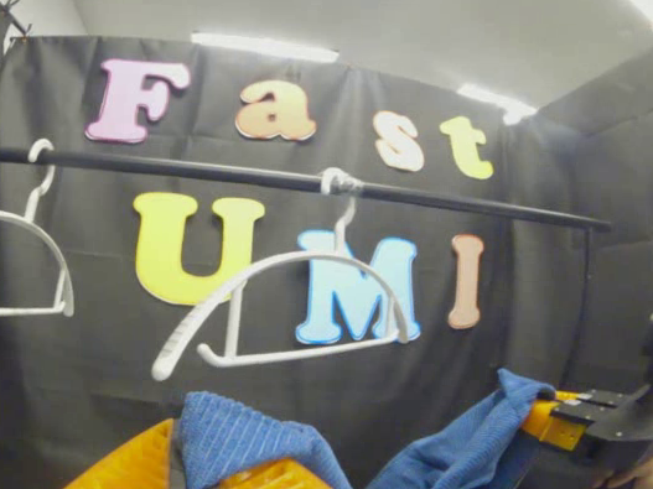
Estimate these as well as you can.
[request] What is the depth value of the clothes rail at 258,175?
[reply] 36.5 cm.
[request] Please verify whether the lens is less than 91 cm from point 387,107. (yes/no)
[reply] No.
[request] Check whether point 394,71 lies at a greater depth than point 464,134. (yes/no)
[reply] Yes.
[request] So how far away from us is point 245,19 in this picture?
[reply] 221.6 cm.
